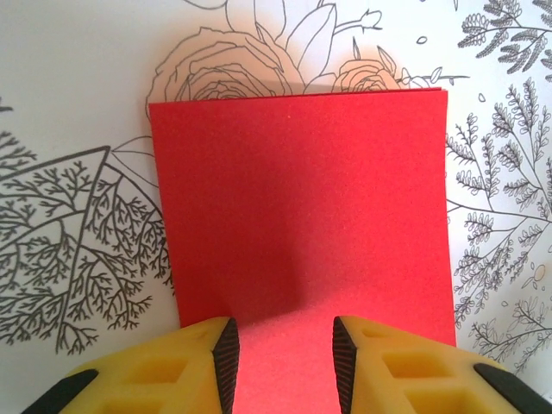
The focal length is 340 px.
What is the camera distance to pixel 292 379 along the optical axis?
4.14 inches

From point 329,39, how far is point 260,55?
0.021 meters

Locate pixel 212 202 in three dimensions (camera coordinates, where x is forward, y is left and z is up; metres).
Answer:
(0.083, 0.016, 0.001)

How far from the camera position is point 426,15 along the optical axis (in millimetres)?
102

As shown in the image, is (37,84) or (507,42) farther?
(507,42)

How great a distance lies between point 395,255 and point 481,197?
0.051 m

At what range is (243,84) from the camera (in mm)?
82

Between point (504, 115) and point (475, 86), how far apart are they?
0.070 feet

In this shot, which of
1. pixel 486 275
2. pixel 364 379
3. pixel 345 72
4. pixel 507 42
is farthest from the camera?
pixel 486 275

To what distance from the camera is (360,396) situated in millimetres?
65

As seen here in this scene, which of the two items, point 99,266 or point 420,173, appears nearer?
point 99,266

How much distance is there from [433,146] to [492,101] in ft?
0.119

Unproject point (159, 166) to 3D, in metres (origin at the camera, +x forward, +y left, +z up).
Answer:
(0.076, 0.027, 0.009)

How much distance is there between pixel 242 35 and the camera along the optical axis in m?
0.079

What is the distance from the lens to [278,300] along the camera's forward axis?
3.79 inches

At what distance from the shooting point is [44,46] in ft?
0.208

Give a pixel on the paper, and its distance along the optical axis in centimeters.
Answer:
(302, 198), 9.3 centimeters

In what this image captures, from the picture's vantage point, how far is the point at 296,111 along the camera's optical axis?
8.7 centimetres
